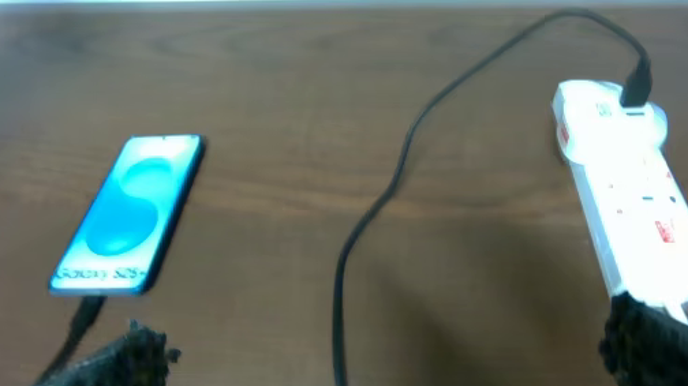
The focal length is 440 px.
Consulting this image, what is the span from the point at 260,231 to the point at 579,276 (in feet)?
0.76

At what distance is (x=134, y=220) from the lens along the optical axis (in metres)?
0.35

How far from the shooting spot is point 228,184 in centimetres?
37.9

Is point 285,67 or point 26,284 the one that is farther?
point 285,67

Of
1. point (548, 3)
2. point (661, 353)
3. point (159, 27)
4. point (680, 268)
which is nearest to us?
point (661, 353)

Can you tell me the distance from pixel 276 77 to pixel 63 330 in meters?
0.30

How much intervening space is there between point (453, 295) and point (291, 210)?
0.14m

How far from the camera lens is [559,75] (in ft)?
1.42

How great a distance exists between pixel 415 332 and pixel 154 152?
0.28 meters

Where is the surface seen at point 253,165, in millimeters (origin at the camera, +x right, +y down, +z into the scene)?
(-78, -24, 391)

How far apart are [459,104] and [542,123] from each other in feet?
0.26

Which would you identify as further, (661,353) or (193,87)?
(193,87)

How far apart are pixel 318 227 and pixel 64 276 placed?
0.608 feet

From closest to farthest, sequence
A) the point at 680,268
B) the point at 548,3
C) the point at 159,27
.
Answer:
1. the point at 680,268
2. the point at 548,3
3. the point at 159,27

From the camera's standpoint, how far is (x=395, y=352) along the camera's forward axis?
272mm

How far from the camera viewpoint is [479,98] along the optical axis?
420mm

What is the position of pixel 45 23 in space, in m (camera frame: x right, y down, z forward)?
(-0.395, -0.225, 0.603)

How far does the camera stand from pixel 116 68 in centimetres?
51.5

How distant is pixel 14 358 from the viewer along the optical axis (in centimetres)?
29.7

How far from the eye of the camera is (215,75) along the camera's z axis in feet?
1.60

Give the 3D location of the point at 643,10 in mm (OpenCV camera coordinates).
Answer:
(353, -215, 498)

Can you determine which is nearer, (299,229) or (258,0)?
(299,229)

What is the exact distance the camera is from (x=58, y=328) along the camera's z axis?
308 mm
